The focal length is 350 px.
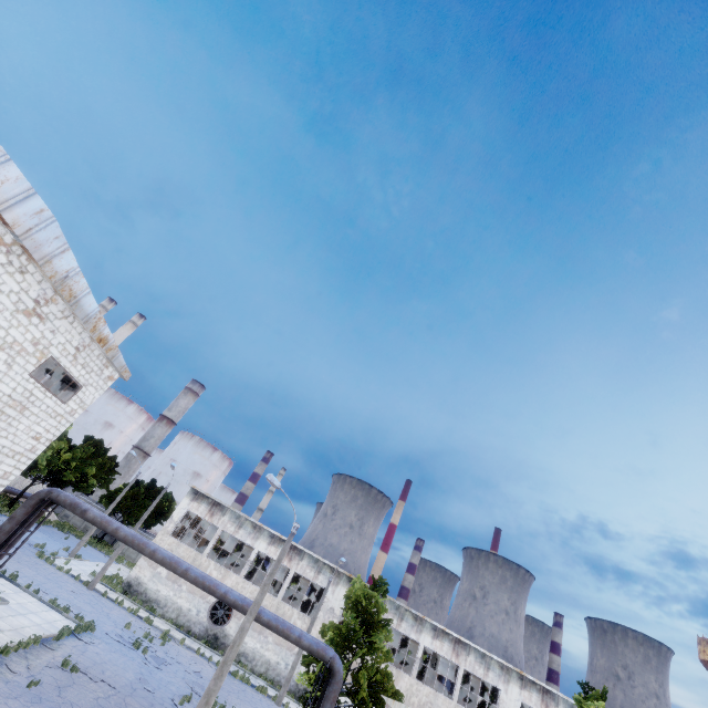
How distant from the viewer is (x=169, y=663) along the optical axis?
22.4m

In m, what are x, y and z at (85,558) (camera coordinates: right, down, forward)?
(-27.75, 21.12, 36.62)

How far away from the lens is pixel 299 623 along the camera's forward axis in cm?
3241

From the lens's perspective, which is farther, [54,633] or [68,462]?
[68,462]

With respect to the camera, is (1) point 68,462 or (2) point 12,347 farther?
(1) point 68,462

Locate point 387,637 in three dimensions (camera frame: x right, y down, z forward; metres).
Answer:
(1.86, 15.61, 19.47)

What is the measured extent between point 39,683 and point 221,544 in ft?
150

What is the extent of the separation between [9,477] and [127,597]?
2256 cm

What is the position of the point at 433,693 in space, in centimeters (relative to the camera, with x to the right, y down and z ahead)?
(706, 3026, 3159)

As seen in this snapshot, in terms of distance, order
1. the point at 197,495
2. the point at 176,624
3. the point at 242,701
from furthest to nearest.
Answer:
1. the point at 197,495
2. the point at 176,624
3. the point at 242,701

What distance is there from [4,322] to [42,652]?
1497 centimetres

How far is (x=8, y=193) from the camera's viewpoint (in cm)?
1016

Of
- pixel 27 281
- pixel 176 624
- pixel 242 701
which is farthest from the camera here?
pixel 176 624

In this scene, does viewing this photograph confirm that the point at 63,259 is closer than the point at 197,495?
Yes

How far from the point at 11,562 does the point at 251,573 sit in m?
31.1

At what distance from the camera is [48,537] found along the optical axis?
119 feet

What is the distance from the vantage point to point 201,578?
1720 cm

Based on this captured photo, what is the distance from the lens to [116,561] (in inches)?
1688

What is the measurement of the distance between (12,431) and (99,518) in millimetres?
6157

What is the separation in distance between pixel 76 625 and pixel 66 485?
2833 cm

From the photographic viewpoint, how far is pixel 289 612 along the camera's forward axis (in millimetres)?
32688

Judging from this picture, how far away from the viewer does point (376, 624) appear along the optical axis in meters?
18.6

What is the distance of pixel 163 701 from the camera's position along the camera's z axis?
17438mm
